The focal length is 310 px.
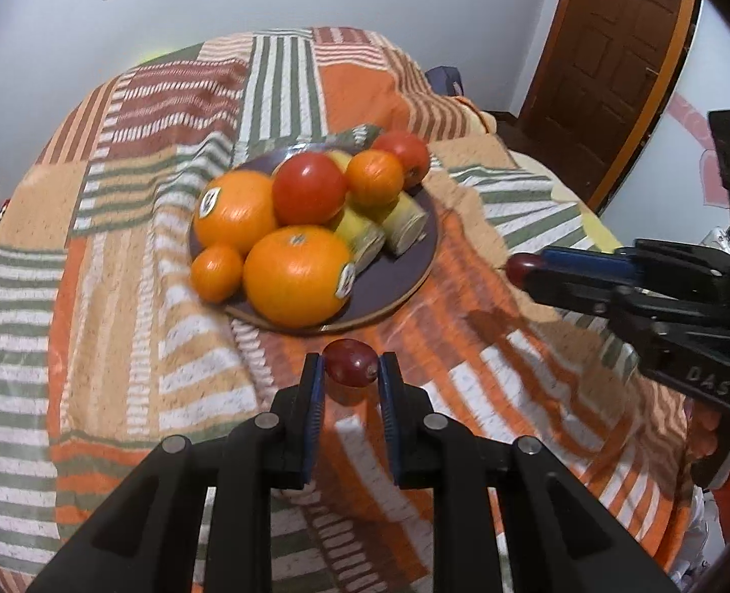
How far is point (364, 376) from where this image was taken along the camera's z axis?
0.116 meters

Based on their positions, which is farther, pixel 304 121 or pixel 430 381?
pixel 304 121

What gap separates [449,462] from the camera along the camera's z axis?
0.065 metres

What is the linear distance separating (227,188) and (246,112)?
0.216 metres

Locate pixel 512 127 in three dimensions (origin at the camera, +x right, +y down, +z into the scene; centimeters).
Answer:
(106.6, -118.9, 178.8)

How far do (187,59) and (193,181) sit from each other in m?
0.278

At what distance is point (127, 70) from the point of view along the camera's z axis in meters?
0.262

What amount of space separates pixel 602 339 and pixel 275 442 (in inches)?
8.65

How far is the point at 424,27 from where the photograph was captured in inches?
40.59

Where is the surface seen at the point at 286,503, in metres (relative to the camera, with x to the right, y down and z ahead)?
(-0.038, 0.104, 0.126)

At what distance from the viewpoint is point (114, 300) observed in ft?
0.617

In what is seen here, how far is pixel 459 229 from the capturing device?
230 millimetres

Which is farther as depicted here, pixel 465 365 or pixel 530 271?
pixel 465 365

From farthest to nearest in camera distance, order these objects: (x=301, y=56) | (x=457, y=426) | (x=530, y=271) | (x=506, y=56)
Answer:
1. (x=506, y=56)
2. (x=301, y=56)
3. (x=530, y=271)
4. (x=457, y=426)

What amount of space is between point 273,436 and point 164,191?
235mm

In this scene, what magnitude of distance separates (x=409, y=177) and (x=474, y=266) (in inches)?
3.33

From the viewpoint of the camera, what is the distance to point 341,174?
176 millimetres

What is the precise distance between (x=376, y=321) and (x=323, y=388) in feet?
0.285

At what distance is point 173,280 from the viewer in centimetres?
17.0

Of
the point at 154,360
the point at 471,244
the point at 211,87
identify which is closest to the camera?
the point at 154,360

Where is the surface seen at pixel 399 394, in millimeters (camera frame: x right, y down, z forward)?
(11, 31, 95)

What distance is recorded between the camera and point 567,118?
4.602ft

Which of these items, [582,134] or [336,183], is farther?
[582,134]
